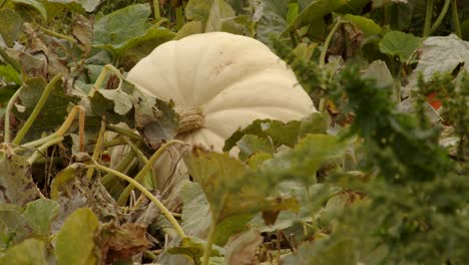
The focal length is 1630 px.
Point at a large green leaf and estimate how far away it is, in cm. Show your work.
Location: (121, 25)
Edges: (92, 42), (150, 10)
Span in pixels = sqrt((150 - 92)^2 + (42 - 10)^2) = 66 px
Physical span: about 17.1 cm
Distance from the camera = focal length * physical span / span in pixels = 1630 * 17.1 / 66 = 422.3 cm
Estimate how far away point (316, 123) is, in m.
3.141
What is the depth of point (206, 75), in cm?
370.4
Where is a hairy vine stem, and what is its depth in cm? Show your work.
Location: (144, 193)
Edges: (93, 161), (184, 234)
Span in pixels = sqrt((184 - 93)^2 + (234 - 161)^2) = 117 px
Physical span: about 20.5 cm
Distance from the camera = focal length * physical span / span in pixels = 1630 * 20.5 / 117 = 285.6 cm
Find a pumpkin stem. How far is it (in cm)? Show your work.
Location: (189, 118)
Edges: (187, 131), (190, 106)
Span in pixels = sqrt((190 - 187)^2 + (131 - 106)^2) = 25 px
Physical span: about 5.6 cm
Distance from the camera = focal length * physical span / span in pixels = 1630 * 5.6 / 25 = 365.1 cm
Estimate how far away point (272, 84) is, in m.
3.671
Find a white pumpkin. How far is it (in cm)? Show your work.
Location: (217, 88)
Edges: (129, 80), (298, 84)
Span in pixels = sqrt((298 - 129)^2 + (84 - 80)^2) = 169 px
Physical span: about 38.2 cm
Distance from the camera = focal length * physical span / span in pixels = 1630 * 38.2 / 169 = 368.4 cm
